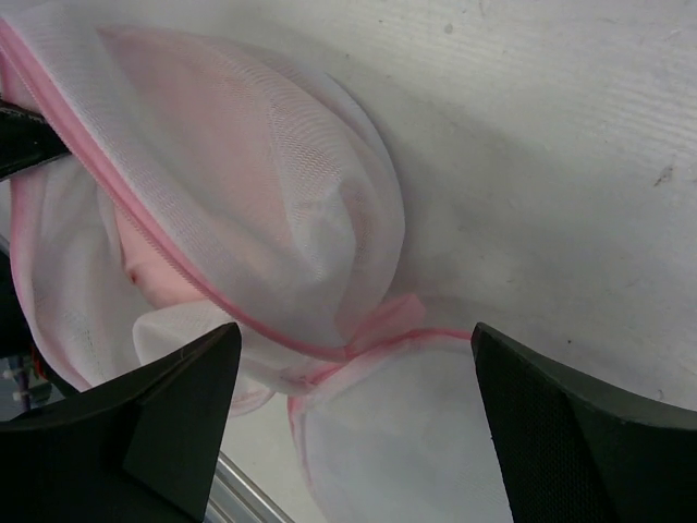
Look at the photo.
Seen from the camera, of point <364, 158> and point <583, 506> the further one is point <364, 158>.
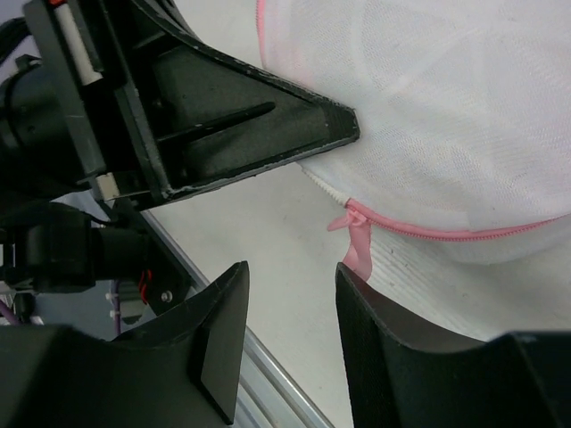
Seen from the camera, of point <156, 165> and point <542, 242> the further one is point <542, 242>.
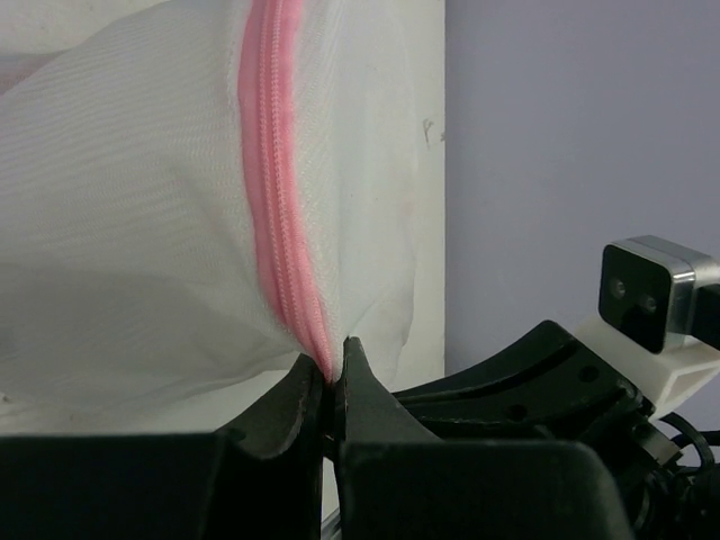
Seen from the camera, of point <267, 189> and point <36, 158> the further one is point <36, 158>.
